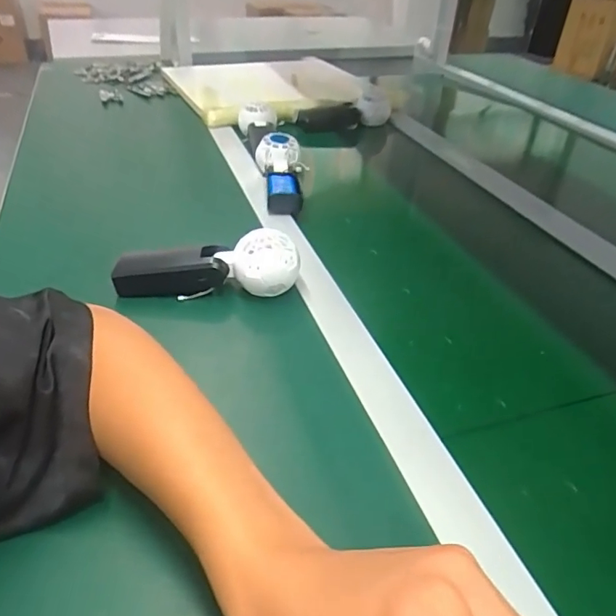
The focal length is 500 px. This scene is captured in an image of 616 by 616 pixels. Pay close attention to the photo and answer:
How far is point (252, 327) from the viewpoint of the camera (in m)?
0.456

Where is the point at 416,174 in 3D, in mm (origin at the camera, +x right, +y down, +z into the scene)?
(201, -247, 927)

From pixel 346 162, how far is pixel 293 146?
26.8cm

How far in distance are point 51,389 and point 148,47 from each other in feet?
4.006

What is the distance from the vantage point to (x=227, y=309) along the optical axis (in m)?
0.475

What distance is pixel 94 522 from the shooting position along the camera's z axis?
0.992ft

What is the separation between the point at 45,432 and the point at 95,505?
5.7 cm

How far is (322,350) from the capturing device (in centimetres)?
42.2

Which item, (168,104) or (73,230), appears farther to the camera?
(73,230)

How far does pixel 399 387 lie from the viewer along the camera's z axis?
1.274ft

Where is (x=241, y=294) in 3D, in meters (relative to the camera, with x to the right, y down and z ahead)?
(-0.065, -0.013, 0.486)

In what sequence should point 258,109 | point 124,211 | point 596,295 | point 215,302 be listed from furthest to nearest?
point 124,211 → point 258,109 → point 596,295 → point 215,302

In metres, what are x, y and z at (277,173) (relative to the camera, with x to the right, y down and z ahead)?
(-0.040, -0.175, 0.651)

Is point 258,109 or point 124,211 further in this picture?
point 124,211

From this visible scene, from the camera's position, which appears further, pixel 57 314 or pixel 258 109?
pixel 258 109

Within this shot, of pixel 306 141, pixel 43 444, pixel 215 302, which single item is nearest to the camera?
pixel 43 444

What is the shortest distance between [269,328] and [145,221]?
0.839m

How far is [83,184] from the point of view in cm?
119.1

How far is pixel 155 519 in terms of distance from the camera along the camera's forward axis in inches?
11.99

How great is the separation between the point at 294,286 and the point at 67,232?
982mm

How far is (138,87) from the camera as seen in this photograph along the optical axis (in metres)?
0.966

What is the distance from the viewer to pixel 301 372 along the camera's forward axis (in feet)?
1.359

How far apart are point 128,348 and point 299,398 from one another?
0.484 feet
